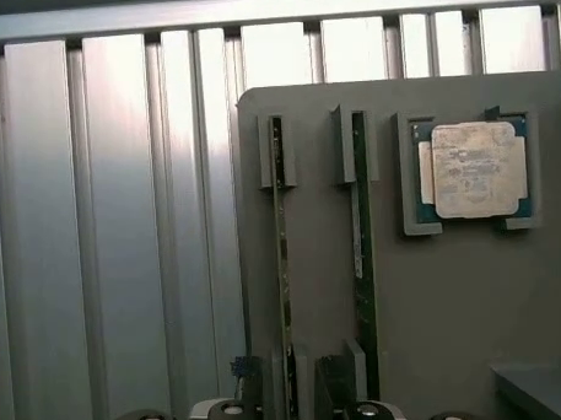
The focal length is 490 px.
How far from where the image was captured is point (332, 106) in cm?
23.5

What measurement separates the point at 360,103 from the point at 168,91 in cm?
9.5

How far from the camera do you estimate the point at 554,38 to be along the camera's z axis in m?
0.248

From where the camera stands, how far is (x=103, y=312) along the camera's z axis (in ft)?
0.775

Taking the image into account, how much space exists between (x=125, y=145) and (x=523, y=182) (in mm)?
190

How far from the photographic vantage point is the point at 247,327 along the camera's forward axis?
0.787 ft

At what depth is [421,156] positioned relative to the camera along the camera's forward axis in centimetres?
22.5

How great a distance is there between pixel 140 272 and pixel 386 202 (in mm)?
125

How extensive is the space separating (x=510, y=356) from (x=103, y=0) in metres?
0.268

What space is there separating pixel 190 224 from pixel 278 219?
0.053m

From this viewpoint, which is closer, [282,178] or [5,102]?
[282,178]

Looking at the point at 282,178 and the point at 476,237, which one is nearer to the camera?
the point at 282,178

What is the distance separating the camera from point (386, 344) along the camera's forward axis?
0.775ft

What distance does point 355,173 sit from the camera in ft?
0.715

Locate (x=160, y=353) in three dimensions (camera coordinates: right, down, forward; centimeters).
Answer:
(-6.0, 7.1, 23.7)

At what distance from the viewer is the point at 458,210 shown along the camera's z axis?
22.4 centimetres

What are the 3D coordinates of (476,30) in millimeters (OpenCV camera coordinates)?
(99, -91, 247)

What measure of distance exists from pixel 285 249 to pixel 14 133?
14.8cm

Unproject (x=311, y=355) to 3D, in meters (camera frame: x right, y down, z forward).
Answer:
(0.015, 0.070, 0.233)

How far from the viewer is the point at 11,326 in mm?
235
